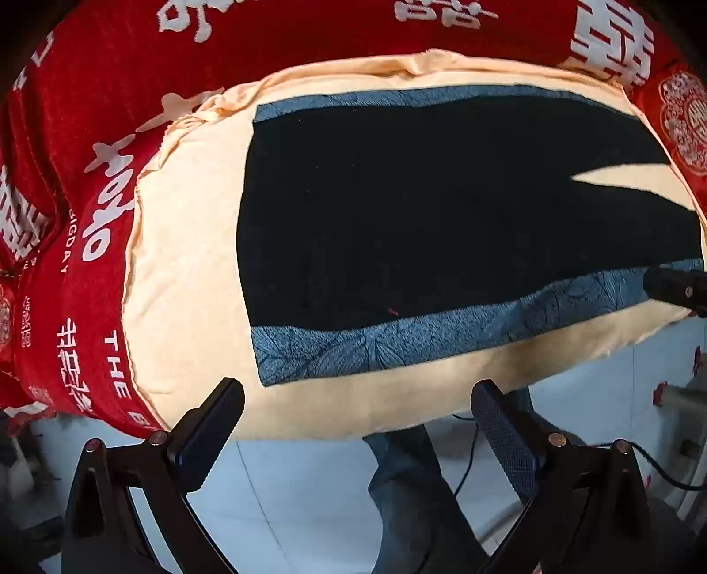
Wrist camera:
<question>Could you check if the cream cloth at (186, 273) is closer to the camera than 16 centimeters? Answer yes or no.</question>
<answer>no</answer>
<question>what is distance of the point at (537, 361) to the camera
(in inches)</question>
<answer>~9.9 inches</answer>
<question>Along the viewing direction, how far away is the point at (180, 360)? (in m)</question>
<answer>~0.262 meters</answer>
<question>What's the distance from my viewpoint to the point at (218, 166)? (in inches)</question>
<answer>~11.6 inches</answer>
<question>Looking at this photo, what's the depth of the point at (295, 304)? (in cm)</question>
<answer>~23.1 centimeters</answer>
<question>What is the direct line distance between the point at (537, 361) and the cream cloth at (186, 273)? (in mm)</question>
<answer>~414 millimeters</answer>
